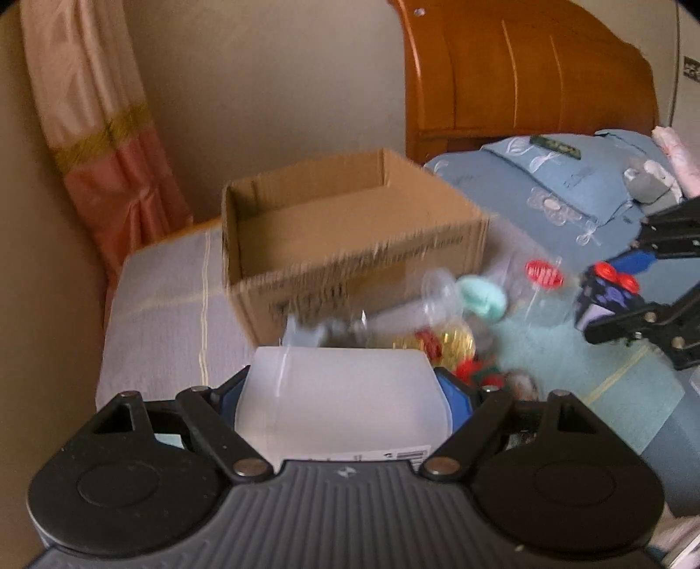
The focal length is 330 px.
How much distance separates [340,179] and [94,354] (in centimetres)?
59.6

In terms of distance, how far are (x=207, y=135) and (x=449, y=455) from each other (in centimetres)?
98.0

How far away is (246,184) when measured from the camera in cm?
42.4

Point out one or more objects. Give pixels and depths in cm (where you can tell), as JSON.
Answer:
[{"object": "white box", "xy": [344, 402], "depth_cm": 10.9}, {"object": "wooden headboard", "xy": [525, 74], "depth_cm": 76.6}, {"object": "open carton", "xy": [350, 244]}, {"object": "blue pillow", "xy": [568, 187], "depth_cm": 64.2}, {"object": "pale blanket", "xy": [166, 315], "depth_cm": 33.0}, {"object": "pink curtain", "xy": [104, 145], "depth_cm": 43.7}]

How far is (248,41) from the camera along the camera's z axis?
2.158 feet

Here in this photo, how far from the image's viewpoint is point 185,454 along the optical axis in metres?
0.060

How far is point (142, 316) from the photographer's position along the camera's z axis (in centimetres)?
33.0

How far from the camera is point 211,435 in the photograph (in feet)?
0.231

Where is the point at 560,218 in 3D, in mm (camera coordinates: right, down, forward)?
(484, -171, 611)

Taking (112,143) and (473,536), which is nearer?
(473,536)

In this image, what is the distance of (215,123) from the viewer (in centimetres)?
78.5

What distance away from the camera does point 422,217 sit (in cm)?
41.0

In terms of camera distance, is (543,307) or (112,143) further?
(112,143)

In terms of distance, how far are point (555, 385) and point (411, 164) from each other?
1.058 feet

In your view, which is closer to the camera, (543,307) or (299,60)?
(543,307)

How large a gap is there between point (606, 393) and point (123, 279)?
0.595 meters

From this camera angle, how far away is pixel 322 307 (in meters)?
0.284

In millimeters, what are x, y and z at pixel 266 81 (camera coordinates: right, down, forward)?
(-224, -596, 756)
